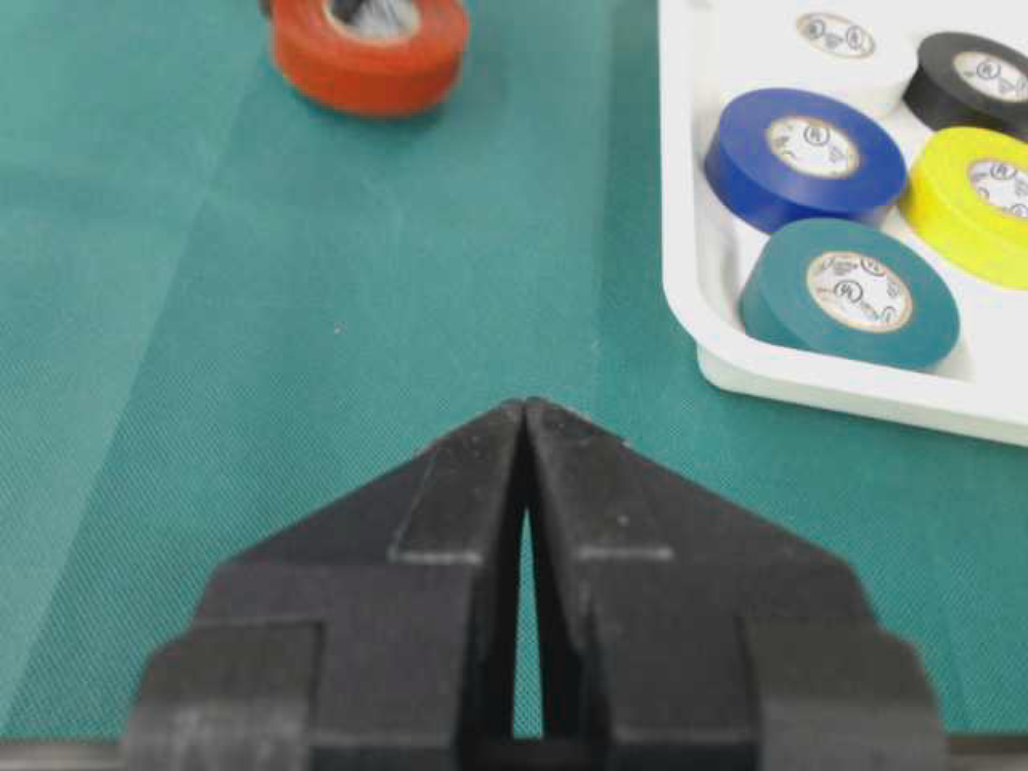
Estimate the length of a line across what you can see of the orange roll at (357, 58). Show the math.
Actual size: about 6.9 cm
Opposite edges: (275, 58), (461, 58)
Apparent size = 461 - 275 = 186 px
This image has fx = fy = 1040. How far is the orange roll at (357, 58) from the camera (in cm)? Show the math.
Depth = focal length * actual size / apparent size = 1040 * 6.9 / 186 = 38.6 cm
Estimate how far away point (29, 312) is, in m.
0.312
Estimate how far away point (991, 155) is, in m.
0.402
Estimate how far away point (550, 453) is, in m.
0.115
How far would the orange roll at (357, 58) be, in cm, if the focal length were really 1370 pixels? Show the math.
Depth = focal length * actual size / apparent size = 1370 * 6.9 / 186 = 50.8 cm
